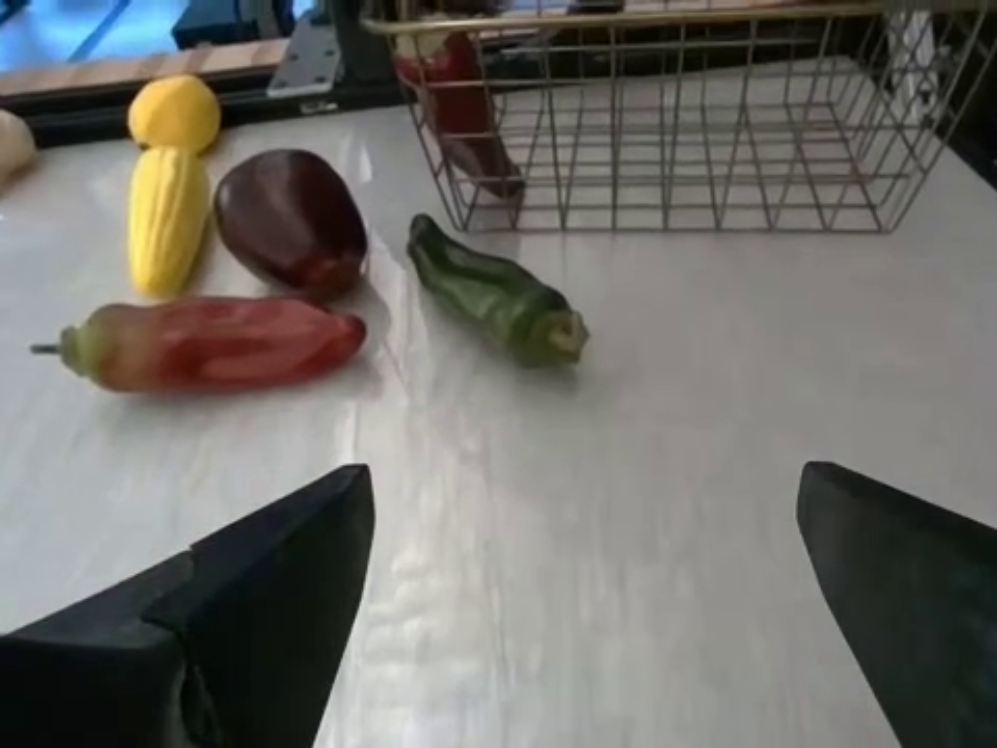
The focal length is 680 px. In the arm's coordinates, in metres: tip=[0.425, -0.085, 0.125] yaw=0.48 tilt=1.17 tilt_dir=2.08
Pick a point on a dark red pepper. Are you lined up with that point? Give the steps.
Dark red pepper: at (437, 59)
Going straight down, the gripper lands: below the picture
Error right in the picture ≈ -0.051 m
Error up in the picture ≈ 0.260 m
Picture right, in the arm's axes = (cos(yaw), sin(yaw)) = (cos(0.48), sin(0.48)) = (0.887, 0.462)
Picture up, in the arm's axes = (-sin(yaw), cos(yaw)) = (-0.462, 0.887)
Move = error right * picture right + error up * picture up = -0.051 * (0.887, 0.462) + 0.260 * (-0.462, 0.887) = (-0.165, 0.207) m
Target = tip + move = (0.425, -0.085) + (-0.165, 0.207) = (0.260, 0.122) m
Length of the move = sqrt((-0.165)^2 + 0.207^2) = 0.265 m
Lined up (within 0.02 m)? 0.265 >= 0.02, so no
